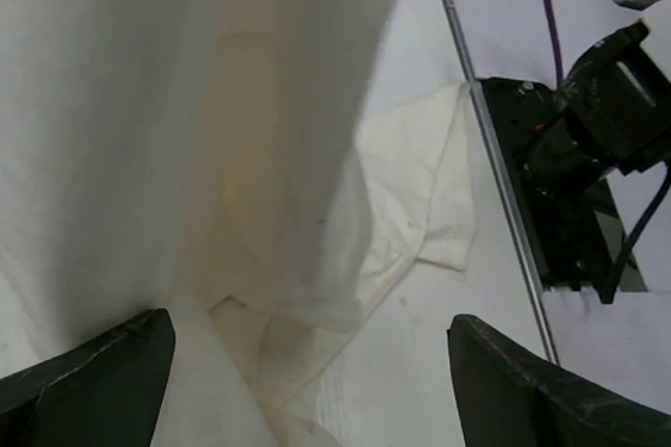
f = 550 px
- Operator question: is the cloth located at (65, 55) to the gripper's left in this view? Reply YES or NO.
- YES
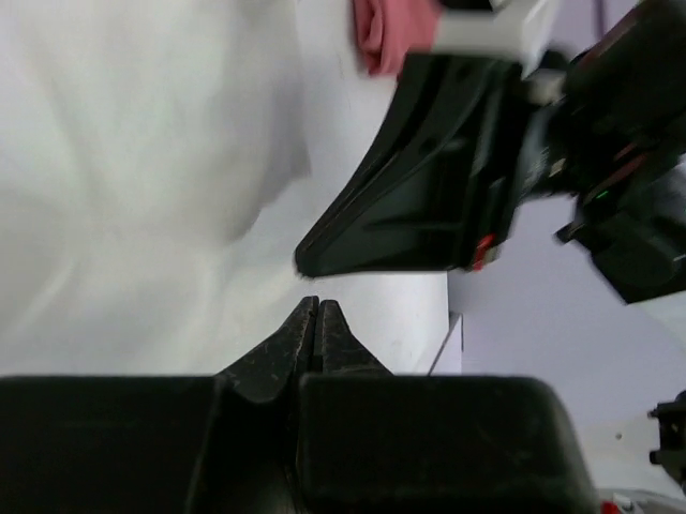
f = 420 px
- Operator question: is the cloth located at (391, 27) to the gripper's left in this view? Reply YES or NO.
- NO
